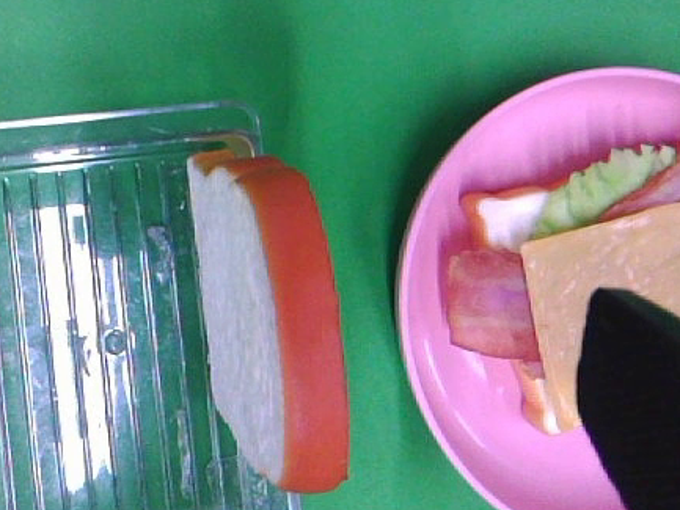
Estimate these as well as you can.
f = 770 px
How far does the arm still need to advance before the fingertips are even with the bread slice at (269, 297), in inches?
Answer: 3.3 inches
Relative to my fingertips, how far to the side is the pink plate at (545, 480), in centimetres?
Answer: 12.6 centimetres right
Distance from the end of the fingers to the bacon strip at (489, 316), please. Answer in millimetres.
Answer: 236 millimetres
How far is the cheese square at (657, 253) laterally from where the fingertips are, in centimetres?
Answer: 16.9 centimetres right
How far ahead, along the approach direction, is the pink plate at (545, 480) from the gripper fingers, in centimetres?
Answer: 16.9 centimetres
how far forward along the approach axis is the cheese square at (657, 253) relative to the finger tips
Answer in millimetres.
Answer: 193 millimetres
